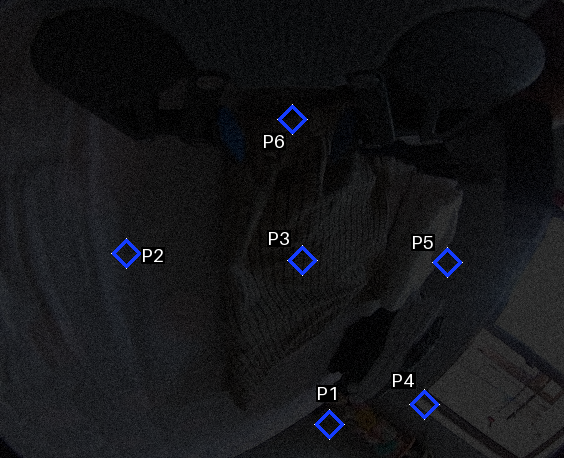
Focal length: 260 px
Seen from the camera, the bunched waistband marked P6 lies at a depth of 175 mm.
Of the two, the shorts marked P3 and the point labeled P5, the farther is the point labeled P5.
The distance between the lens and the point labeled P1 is 1673 mm.
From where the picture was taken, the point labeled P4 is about 1459 mm away.
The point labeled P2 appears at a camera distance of 180 mm.
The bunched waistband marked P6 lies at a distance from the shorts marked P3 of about 163 mm.
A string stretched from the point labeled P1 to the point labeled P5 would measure 1580 mm.
